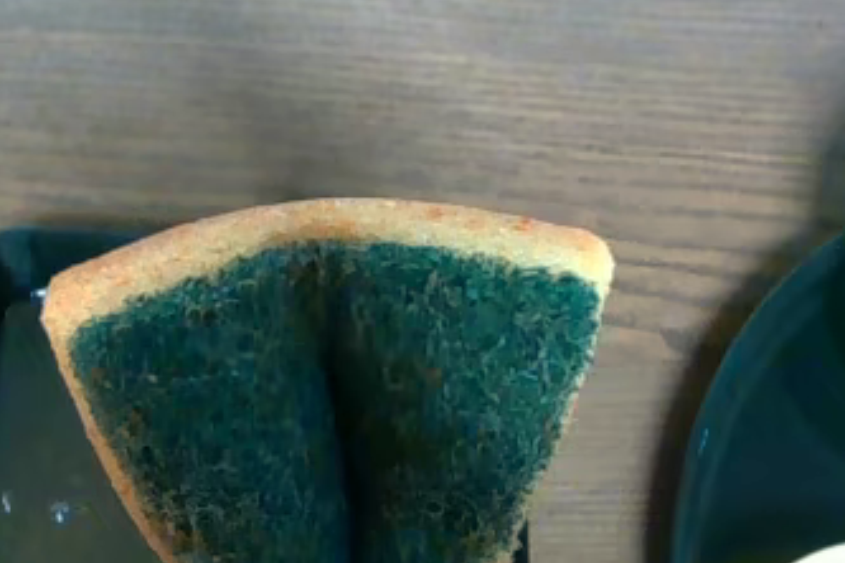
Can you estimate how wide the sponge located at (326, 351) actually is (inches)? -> 1.8 inches
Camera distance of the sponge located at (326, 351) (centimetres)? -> 7.8 centimetres
